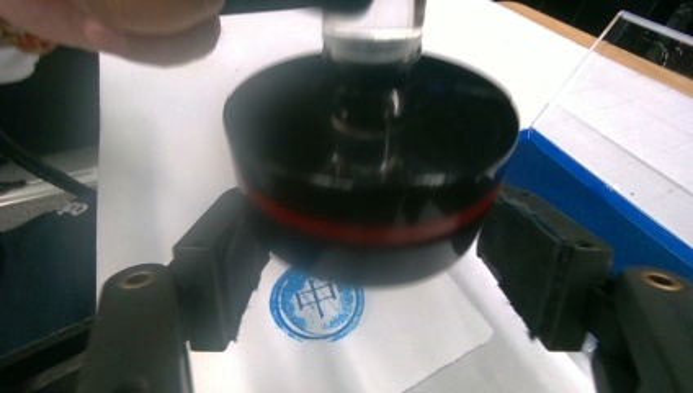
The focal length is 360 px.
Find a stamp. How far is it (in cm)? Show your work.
Position in the image: (316, 307)
Endpoints: (270, 296), (356, 322)
Size in pixels = sqrt((356 - 270)^2 + (322 - 296)^2) = 90 px
Actual size: about 4.2 cm
Depth = focal length * actual size / size in pixels = 360 * 4.2 / 90 = 16.8 cm
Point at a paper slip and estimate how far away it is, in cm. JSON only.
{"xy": [332, 338], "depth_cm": 15.7}
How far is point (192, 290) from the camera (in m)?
0.070
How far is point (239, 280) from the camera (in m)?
0.082
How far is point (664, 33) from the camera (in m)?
0.194
